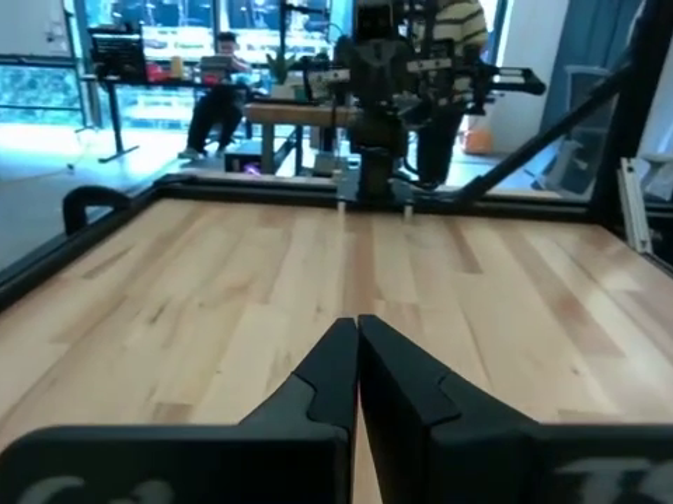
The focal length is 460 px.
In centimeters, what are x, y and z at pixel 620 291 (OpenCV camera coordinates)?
(33.6, 4.8, 55.2)

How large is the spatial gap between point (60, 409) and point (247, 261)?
28.2 centimetres

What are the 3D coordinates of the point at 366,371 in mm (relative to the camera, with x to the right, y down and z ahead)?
(6, 23, 89)

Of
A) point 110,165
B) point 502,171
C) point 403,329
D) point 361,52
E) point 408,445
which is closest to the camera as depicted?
point 408,445

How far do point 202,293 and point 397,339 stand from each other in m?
0.42

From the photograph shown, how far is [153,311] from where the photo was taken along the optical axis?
442mm

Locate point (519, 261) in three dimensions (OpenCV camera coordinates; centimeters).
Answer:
(24.2, 1.2, 61.6)

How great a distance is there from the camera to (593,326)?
1.554 feet

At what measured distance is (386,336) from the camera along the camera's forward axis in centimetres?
9.3

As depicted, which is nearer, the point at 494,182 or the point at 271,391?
the point at 271,391

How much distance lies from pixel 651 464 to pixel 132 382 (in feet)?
1.22

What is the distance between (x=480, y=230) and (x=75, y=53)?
4.23 m

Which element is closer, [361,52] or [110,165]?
[361,52]

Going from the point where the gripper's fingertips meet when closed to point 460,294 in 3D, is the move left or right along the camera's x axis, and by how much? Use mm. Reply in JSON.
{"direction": "right", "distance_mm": 134}

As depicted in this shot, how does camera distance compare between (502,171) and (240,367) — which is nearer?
(240,367)

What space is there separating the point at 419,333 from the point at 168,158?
147.06 inches

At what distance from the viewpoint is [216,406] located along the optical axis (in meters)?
0.33

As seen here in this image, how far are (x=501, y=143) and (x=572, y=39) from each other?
3.099 ft

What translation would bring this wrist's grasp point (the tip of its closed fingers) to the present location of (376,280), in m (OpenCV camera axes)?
(0.042, 0.014, 0.427)

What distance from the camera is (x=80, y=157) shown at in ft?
12.38

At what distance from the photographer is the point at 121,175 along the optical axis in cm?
345.0

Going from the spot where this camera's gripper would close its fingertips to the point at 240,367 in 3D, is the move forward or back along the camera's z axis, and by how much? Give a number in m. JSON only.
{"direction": "forward", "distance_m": 0.266}

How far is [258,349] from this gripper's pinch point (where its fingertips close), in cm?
30.7

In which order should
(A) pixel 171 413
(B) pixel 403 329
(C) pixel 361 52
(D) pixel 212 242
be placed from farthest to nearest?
(D) pixel 212 242
(C) pixel 361 52
(B) pixel 403 329
(A) pixel 171 413

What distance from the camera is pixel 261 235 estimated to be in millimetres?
641

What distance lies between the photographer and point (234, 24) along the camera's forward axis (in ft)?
11.77

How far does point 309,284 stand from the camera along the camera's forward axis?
0.52 meters
